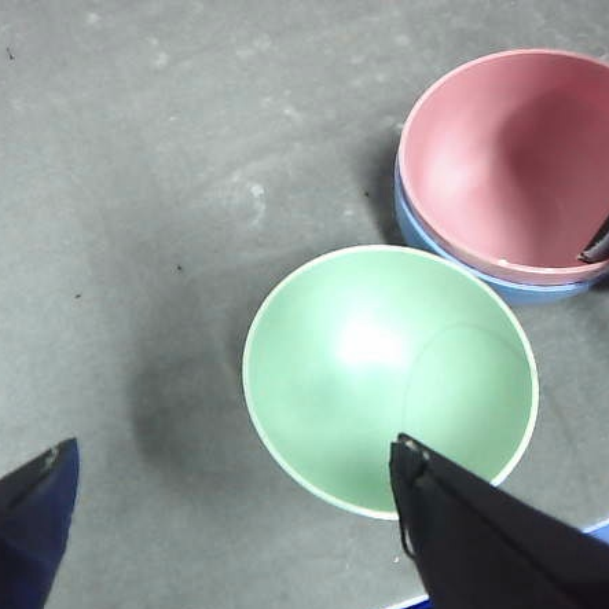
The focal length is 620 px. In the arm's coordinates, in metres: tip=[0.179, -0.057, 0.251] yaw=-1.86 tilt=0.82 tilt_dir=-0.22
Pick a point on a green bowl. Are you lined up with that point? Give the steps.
Green bowl: pixel (377, 342)
Spot straight below the gripper: (271, 573)
Gap right in the image ≈ 0.071 m
Gap up in the image ≈ 0.130 m
Image right, in the arm's axes = (cos(yaw), sin(yaw)) = (cos(-1.86), sin(-1.86)) = (-0.285, -0.958)
Image up, in the arm's axes = (-sin(yaw), cos(yaw)) = (0.958, -0.285)
Move = gap right · image right + gap up · image up = 0.071 · (-0.285, -0.958) + 0.130 · (0.958, -0.285) = (0.104, -0.105) m
Goal = tip + move = (0.179, -0.057) + (0.104, -0.105) = (0.283, -0.162) m
Distance to move = √(0.104² + (-0.105)²) = 0.148 m
Lined up (within 0.02 m)? 0.148 ≥ 0.02, so no
